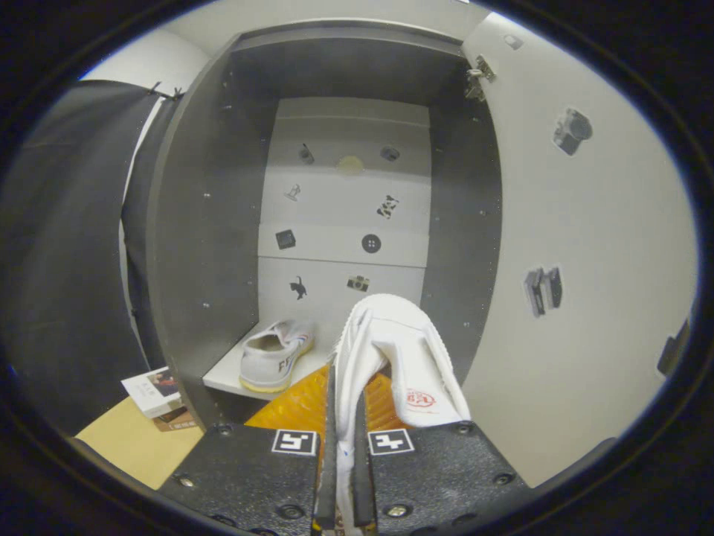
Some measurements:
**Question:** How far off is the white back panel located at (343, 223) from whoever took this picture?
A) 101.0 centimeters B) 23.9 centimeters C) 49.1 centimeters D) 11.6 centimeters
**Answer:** C

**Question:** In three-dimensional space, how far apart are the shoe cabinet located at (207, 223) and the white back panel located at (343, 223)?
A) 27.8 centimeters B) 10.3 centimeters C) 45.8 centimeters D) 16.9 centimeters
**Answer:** A

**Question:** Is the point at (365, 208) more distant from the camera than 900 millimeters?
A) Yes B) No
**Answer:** B

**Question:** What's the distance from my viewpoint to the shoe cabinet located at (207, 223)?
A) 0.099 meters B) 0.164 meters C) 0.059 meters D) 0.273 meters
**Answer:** D

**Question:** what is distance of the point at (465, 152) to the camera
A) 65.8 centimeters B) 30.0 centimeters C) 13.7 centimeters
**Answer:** B

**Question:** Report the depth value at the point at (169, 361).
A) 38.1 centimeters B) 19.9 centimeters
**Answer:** B

